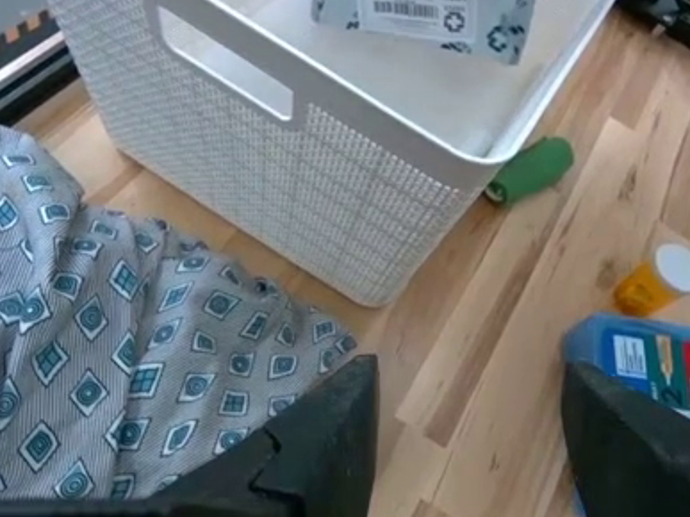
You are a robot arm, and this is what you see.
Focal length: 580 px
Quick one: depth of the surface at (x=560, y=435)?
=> It's 42.6 centimetres away.
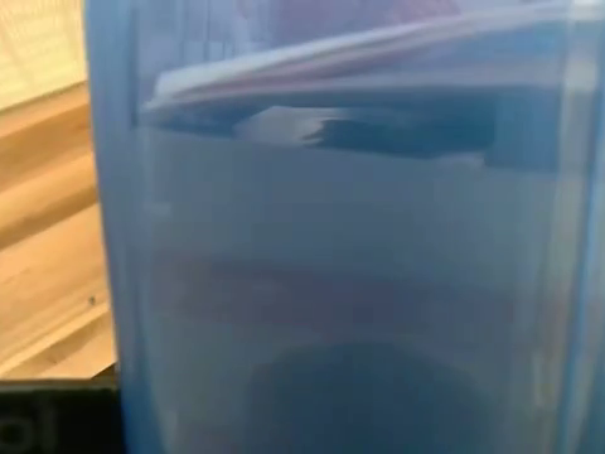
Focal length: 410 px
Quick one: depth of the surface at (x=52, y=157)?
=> It's 34.4 centimetres away.
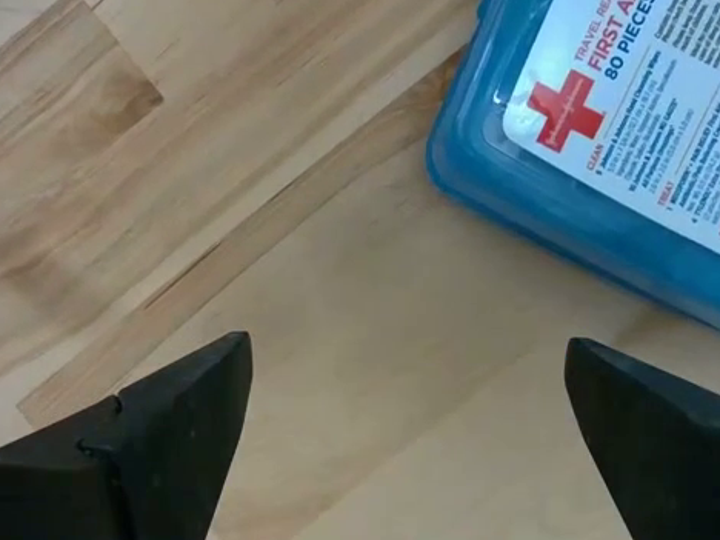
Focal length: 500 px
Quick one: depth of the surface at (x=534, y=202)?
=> It's 11.8 centimetres away.
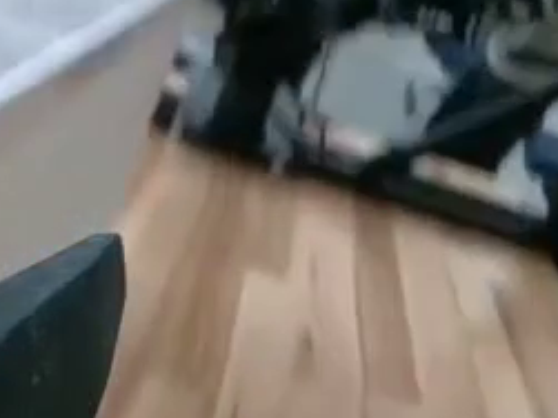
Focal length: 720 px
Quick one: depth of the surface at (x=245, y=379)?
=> It's 45.5 centimetres away.
